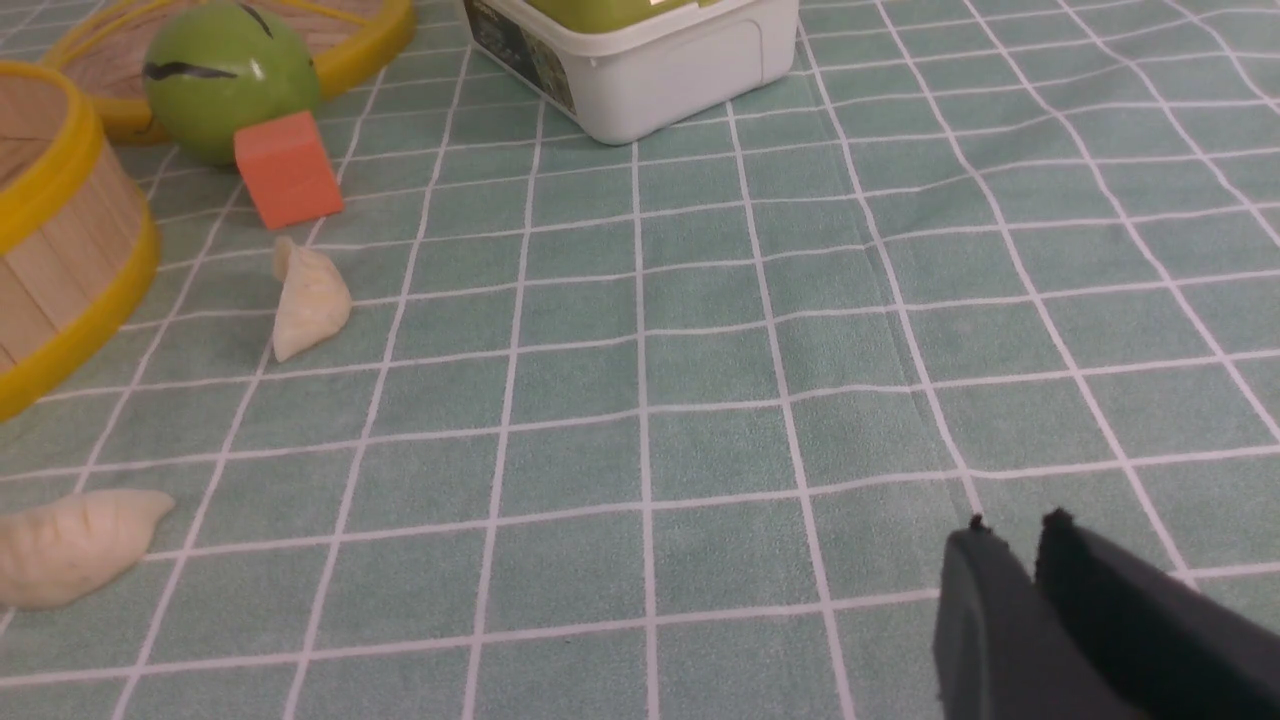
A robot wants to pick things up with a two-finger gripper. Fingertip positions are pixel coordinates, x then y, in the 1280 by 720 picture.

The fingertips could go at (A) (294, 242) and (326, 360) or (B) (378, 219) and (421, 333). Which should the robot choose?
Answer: A

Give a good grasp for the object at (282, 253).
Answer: [[266, 309], [377, 279]]

